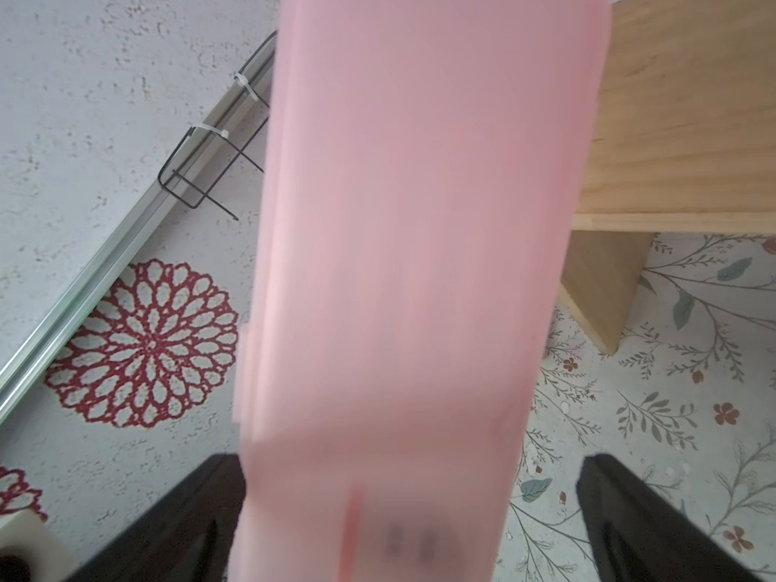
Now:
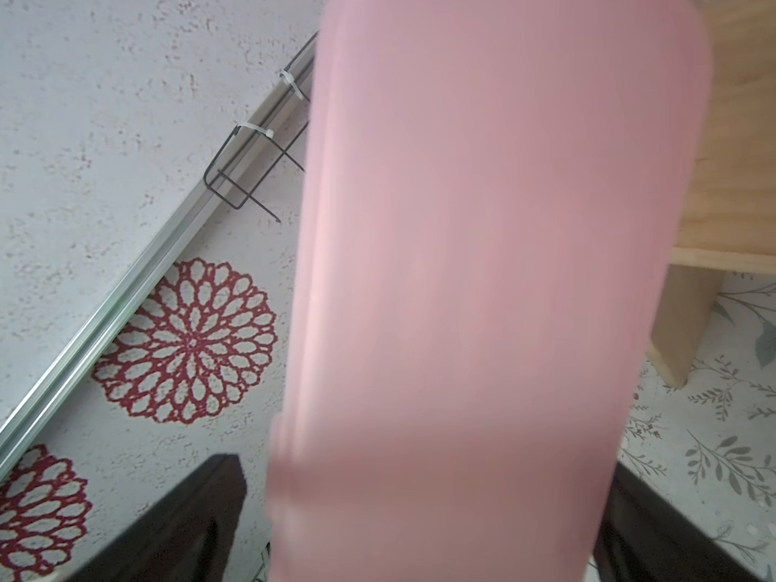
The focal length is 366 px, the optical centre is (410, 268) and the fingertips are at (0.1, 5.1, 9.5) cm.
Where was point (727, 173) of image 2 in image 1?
[616, 150]
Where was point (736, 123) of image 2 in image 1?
[624, 108]
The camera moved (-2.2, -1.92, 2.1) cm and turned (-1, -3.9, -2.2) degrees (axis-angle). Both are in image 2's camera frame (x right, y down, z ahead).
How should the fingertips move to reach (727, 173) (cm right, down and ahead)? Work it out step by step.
Same point in image 1: (616, 150)
Lens distortion: small
Corrected for the turn = (616, 150) rotated by (1, 3.9, 2.2) degrees = (656, 147)
Shift in x = 656 − 727 = -71 px
Pixels from centre = 656 − 410 = 246 px
Depth = (focal length × move right − pixels from centre × move ahead) / shift = (366 × (-2.2) − 246 × 2.1) / (-71) = (-805.2 − 516.6) / (-71) = -1321.8 / (-71) = 18.6 cm
Right of the camera ≈ 16.1 cm
Down from the camera ≈ -4.5 cm
From the fingertips = (right, down, depth) − fingertips = (16.1, -4.5, 18.6) − (0.1, 5.1, 9.5) = (16.0, -9.6, 9.1) cm
If I closed now, would that point be between the fingertips? no
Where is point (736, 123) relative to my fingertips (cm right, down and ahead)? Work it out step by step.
Same point in image 1: (624, 108)
Lens distortion: small
Corrected for the turn = (624, 108) rotated by (1, 3.9, 2.2) degrees = (667, 102)
Shift in x = 667 − 736 = -69 px
Pixels from centre = 667 − 410 = 257 px
Depth = (focal length × move right − pixels from centre × move ahead) / shift = (366 × (-2.2) − 257 × 2.1) / (-69) = (-805.2 − 539.7) / (-69) = -1344.9 / (-69) = 19.5 cm
Right of the camera ≈ 17.4 cm
Down from the camera ≈ -7.2 cm
From the fingertips = (right, down, depth) − fingertips = (17.4, -7.2, 19.5) − (0.1, 5.1, 9.5) = (17.3, -12.3, 10.0) cm
If I closed now, would that point be between the fingertips? no
